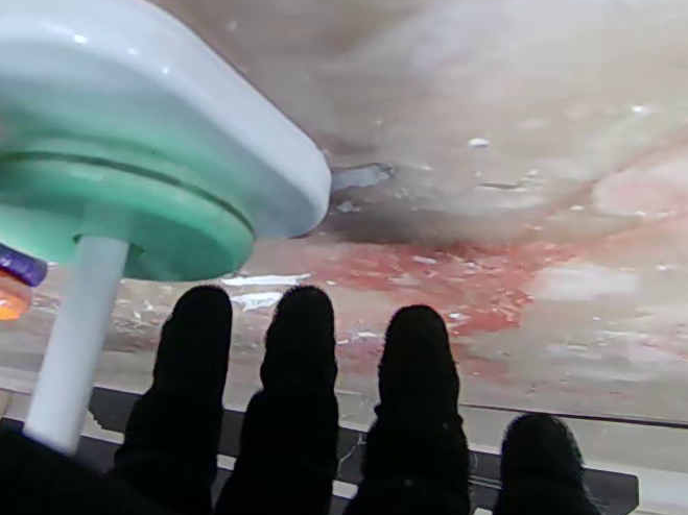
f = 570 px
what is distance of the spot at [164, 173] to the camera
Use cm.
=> 10 centimeters
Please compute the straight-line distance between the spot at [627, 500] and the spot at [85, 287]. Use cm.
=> 47 centimeters
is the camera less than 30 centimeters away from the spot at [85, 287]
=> Yes
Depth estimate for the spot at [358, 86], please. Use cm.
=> 10 centimeters
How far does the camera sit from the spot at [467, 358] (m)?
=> 0.33 meters
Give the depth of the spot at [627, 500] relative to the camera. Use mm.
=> 464 millimeters
